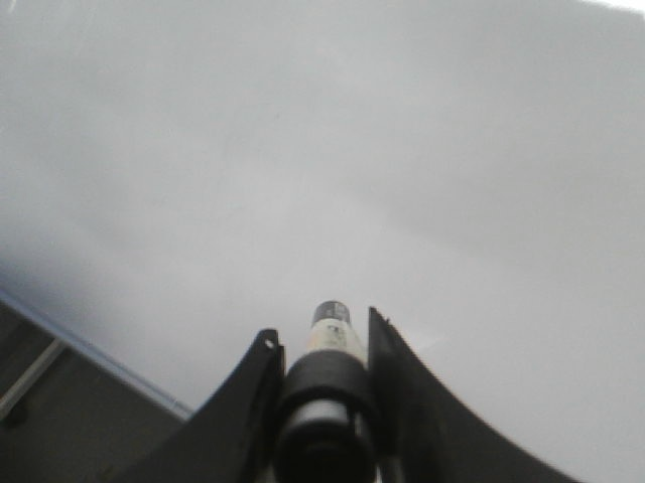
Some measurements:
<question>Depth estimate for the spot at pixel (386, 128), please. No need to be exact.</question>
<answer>31 cm</answer>
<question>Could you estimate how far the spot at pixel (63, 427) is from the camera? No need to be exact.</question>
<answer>113 cm</answer>
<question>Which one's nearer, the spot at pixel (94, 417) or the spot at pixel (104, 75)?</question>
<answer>the spot at pixel (104, 75)</answer>
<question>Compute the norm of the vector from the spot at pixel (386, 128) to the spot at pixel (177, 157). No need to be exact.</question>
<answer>18 cm</answer>
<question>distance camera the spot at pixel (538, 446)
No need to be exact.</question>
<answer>33 cm</answer>
